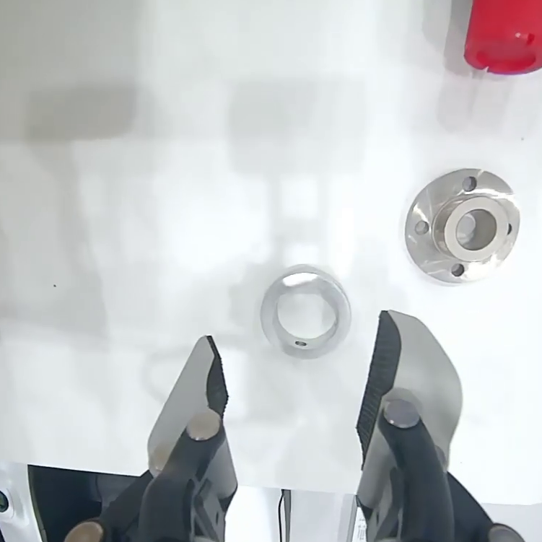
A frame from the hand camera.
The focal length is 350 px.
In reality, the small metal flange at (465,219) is 0.059 meters wide.
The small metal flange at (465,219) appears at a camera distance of 0.174 meters.
